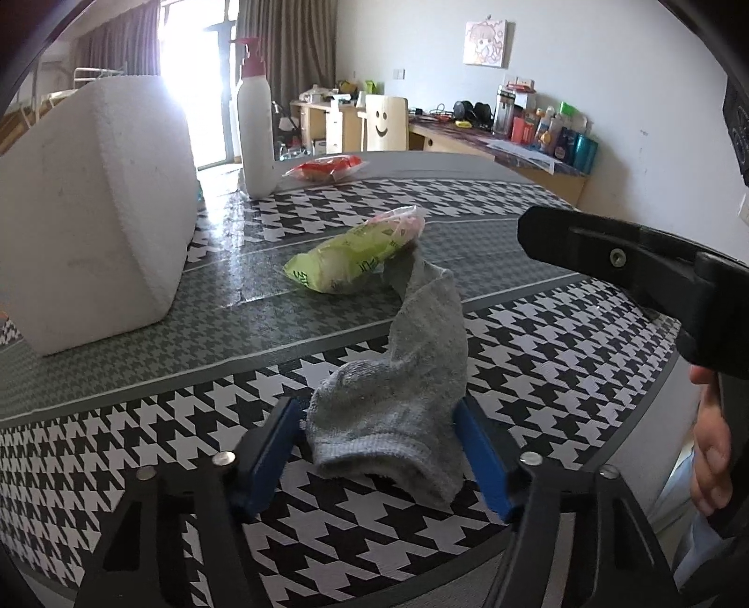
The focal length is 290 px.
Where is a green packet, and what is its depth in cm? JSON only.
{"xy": [356, 262], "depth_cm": 15.6}
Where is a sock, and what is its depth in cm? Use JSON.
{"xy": [403, 398], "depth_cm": 11.7}
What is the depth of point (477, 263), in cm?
21.7
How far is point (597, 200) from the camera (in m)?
0.774
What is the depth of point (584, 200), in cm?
82.8
